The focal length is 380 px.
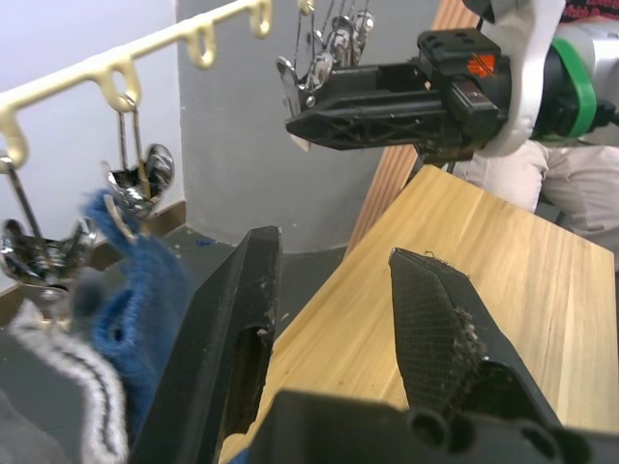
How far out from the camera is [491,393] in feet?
0.20

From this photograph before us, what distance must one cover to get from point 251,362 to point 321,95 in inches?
5.76

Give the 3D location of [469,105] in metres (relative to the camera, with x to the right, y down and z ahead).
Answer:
(0.066, -0.053, 0.157)

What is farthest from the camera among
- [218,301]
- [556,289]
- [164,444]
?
[556,289]

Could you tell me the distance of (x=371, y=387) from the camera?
331mm

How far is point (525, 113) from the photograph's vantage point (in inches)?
6.60

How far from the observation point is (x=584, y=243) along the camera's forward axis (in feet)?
1.55

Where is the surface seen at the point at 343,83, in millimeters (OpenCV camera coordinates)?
(17, -73, 184)

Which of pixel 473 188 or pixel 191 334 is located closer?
pixel 191 334

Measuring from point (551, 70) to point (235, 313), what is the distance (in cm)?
18.4

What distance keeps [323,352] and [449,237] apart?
23.1cm

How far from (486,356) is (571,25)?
0.20 meters

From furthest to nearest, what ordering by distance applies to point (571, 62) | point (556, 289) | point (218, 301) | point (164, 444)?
point (556, 289)
point (571, 62)
point (218, 301)
point (164, 444)

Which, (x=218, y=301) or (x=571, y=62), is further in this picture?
(x=571, y=62)

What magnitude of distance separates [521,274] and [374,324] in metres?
0.19

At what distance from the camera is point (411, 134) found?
0.17 m

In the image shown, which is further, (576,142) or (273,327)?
(576,142)

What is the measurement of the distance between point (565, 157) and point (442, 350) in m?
1.00

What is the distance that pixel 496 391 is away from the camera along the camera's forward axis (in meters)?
0.06

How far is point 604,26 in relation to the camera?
183 millimetres

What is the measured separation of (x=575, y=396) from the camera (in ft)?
1.09

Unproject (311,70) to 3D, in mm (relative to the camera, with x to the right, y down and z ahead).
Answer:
(1, -81, 187)

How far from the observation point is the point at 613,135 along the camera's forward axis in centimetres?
18.6
